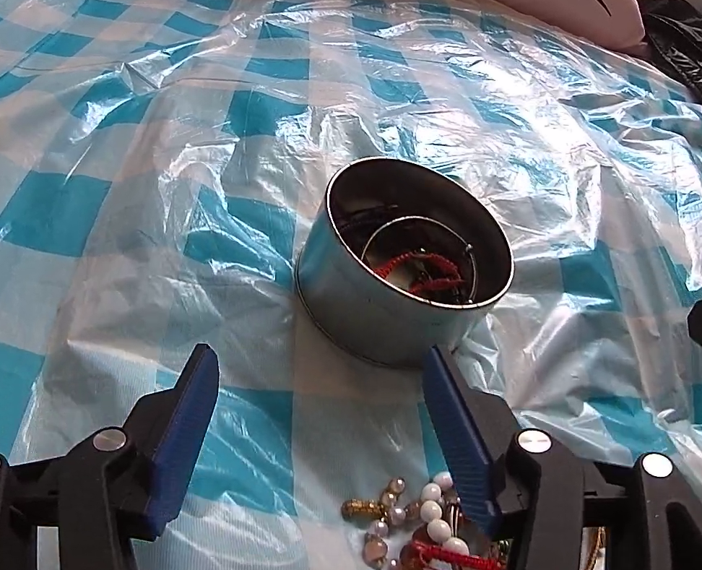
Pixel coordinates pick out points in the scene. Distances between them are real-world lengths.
direct distance pixel 99,303–pixel 72,59	0.268 meters
round metal tin pixel	357,291
crinkled blue-and-white checked plastic sheet position in the image	46,175
